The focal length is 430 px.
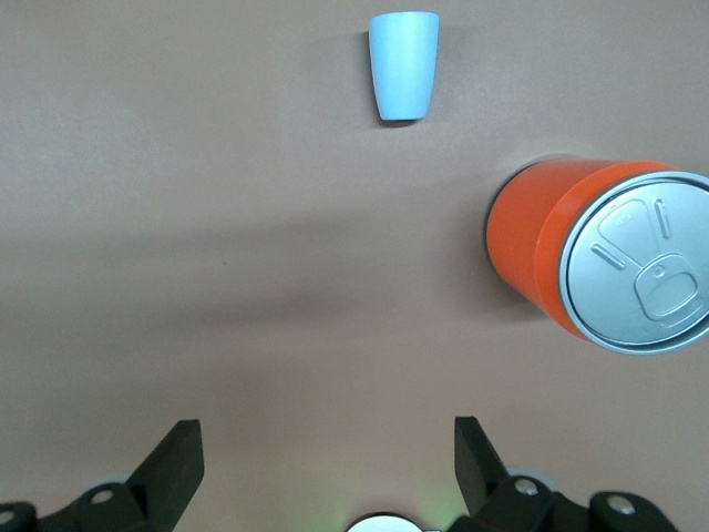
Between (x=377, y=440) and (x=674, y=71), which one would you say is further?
(x=377, y=440)

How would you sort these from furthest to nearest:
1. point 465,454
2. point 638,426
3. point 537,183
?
point 638,426, point 537,183, point 465,454

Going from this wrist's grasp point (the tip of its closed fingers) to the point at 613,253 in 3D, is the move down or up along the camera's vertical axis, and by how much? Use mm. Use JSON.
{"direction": "up", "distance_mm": 72}

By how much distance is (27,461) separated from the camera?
0.68m

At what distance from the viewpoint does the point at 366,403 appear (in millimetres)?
636

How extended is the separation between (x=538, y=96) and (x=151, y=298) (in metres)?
0.58

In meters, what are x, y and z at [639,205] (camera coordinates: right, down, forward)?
(0.237, -0.052, 0.356)

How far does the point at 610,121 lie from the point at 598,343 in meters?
0.30

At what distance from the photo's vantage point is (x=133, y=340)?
620 millimetres

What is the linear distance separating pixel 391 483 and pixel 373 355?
223 mm

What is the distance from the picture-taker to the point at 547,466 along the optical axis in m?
0.66

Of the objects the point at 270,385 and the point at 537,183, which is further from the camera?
the point at 270,385

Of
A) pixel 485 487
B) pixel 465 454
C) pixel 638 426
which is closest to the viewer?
pixel 485 487

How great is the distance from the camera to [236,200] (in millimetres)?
565

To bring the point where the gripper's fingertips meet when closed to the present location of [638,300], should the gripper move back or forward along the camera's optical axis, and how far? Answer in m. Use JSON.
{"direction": "forward", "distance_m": 0.213}

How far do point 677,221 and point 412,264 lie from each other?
29.9 cm

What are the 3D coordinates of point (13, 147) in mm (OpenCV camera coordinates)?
(-449, -157, 555)

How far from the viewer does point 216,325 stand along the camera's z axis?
611 millimetres

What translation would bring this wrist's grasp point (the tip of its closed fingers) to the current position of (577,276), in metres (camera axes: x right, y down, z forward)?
(0.202, -0.052, 0.206)

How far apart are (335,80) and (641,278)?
39.7cm

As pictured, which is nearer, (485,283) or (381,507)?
(485,283)

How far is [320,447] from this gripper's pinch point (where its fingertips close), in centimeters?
54.0

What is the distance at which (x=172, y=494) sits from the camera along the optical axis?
0.13 m

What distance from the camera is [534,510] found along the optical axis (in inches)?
3.79

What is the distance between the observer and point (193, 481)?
0.14 metres

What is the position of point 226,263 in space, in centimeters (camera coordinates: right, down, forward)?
(-17.9, -0.6, 58.7)

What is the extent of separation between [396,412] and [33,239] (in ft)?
1.86
